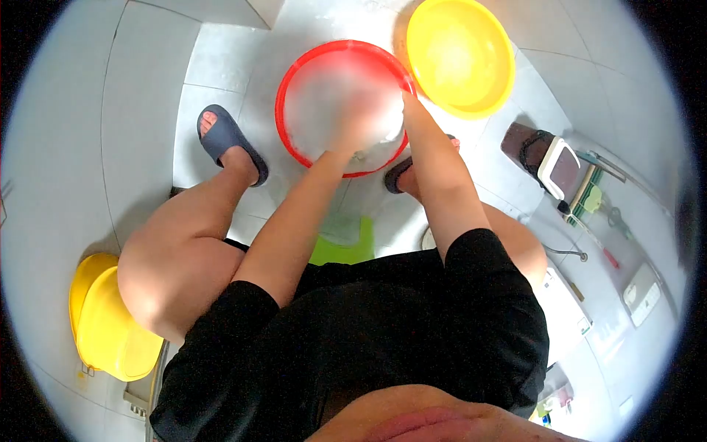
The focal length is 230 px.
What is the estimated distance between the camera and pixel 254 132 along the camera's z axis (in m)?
0.601

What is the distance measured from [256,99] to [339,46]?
0.922 feet

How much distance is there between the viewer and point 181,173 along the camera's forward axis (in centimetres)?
59.8

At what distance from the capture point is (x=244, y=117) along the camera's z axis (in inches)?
22.41

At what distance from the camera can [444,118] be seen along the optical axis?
67.3 centimetres

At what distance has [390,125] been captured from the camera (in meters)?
0.477

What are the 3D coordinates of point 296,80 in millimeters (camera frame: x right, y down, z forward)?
(-109, -305, 436)

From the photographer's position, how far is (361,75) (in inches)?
16.48

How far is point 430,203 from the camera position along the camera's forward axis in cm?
37.3

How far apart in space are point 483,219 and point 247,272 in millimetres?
362

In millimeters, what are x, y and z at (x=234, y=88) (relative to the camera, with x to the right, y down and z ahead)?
(-309, -357, 503)

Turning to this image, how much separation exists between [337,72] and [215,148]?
385mm

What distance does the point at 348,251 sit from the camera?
729 millimetres

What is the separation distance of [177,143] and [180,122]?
0.070m

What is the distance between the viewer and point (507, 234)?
0.361 meters

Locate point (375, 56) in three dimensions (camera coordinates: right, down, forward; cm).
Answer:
(6.9, -36.3, 41.9)
